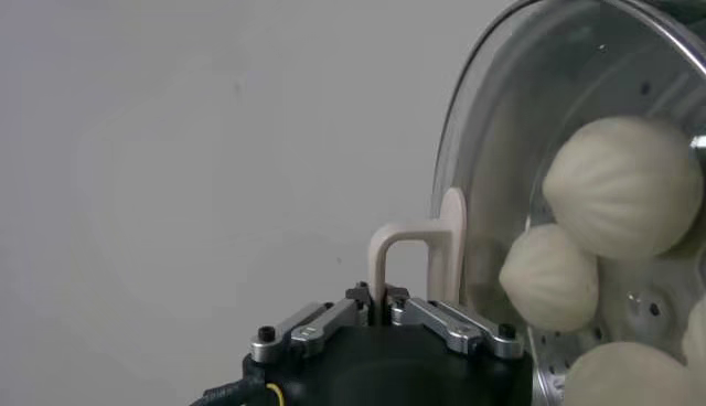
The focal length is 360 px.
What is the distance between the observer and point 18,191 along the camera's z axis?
0.477 meters

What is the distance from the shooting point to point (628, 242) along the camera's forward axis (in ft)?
0.596

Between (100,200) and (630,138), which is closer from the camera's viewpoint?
(630,138)

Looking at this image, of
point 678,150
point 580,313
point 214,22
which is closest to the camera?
point 678,150

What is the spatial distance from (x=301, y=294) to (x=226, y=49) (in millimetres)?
340

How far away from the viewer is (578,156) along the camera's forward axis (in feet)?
0.627

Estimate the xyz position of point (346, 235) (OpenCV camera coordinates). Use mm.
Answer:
(-13, 40, 499)

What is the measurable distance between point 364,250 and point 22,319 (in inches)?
19.10

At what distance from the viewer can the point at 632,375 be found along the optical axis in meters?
0.172

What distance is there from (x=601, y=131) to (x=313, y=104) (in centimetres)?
35.6

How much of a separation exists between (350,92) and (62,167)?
0.394 meters

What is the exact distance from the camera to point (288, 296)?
1.661 feet

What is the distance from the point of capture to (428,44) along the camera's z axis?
1.558 ft

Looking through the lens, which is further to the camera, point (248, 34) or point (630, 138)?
point (248, 34)

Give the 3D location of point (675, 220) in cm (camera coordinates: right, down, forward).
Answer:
(15.2, 0.7, 17.1)

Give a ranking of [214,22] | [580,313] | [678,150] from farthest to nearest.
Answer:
[214,22] > [580,313] > [678,150]

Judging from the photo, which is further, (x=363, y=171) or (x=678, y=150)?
(x=363, y=171)

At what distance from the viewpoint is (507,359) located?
15.0 centimetres

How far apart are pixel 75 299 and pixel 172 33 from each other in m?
0.384

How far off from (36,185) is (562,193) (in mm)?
605

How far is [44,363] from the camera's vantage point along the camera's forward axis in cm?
50.7

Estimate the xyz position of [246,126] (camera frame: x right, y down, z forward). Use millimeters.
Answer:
(-145, -105, 477)

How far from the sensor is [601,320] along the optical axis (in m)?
0.229
